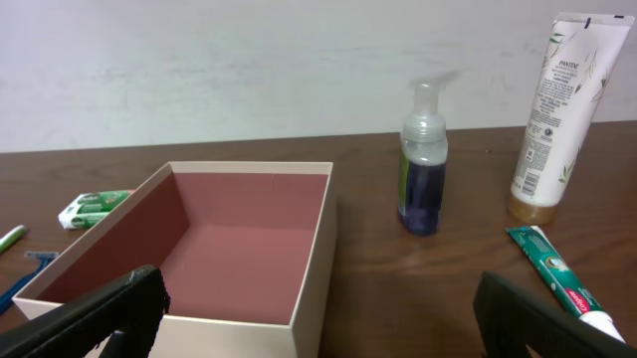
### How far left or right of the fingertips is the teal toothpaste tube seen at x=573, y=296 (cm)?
Roughly 20.6 centimetres right for the teal toothpaste tube seen at x=573, y=296.

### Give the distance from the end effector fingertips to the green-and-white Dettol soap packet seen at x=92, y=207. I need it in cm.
42.6 centimetres from the fingertips.

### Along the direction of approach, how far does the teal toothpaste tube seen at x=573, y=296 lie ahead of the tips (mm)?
Still 123 millimetres.

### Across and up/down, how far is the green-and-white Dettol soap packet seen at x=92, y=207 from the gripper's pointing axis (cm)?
The in-plane displacement from the gripper axis to the green-and-white Dettol soap packet seen at x=92, y=207 amounts to 28.8 centimetres left and 13.4 centimetres down.

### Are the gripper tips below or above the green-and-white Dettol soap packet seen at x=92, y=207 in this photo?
In the photo, the gripper tips are below the green-and-white Dettol soap packet seen at x=92, y=207.

